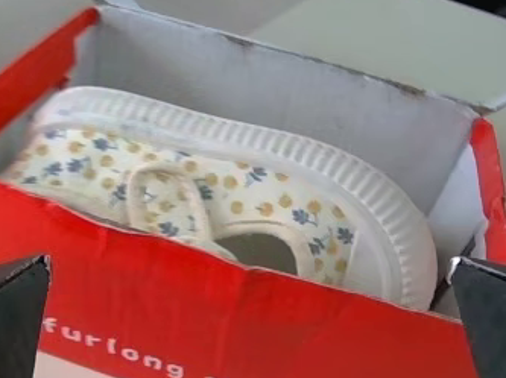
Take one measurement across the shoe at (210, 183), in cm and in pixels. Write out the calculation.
Actual size ~ 16.0 cm
Edges: (31, 137), (432, 242)
Apparent size = sqrt((432 - 31)**2 + (242 - 137)**2) = 415 px
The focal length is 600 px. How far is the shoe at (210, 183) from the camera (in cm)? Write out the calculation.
Distance = focal length * actual size / apparent size = 600 * 16.0 / 415 = 23.1 cm
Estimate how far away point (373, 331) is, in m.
0.172
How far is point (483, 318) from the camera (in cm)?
9.2
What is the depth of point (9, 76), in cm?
23.8
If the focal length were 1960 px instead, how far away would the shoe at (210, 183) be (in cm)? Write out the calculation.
Distance = focal length * actual size / apparent size = 1960 * 16.0 / 415 = 75.6 cm
